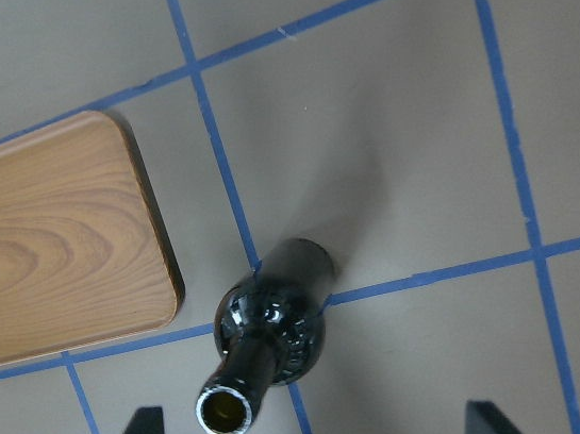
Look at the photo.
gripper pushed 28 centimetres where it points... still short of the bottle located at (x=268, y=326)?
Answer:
no
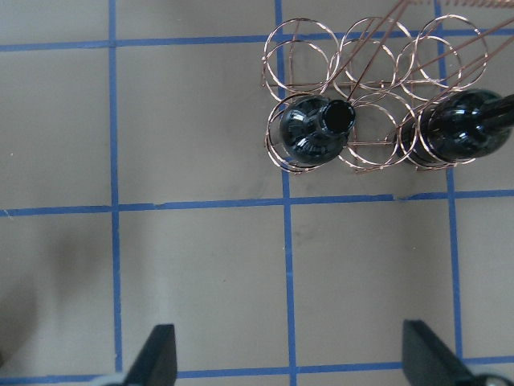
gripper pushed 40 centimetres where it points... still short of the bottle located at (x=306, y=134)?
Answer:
no
